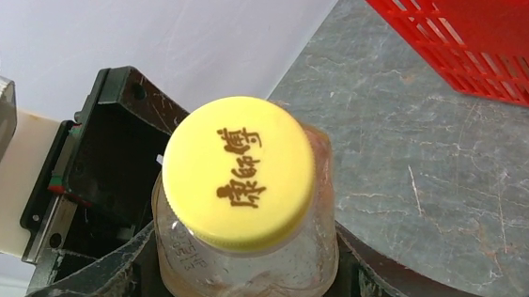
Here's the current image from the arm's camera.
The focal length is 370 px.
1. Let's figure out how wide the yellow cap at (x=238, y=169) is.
It measures about 2.8 centimetres.
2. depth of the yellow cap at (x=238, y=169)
Roughly 6.7 centimetres.
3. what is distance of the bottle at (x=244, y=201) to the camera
The camera is 6.6 centimetres from the bottle at (x=244, y=201).
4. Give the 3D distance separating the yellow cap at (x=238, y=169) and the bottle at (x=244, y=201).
The distance is about 0.6 centimetres.
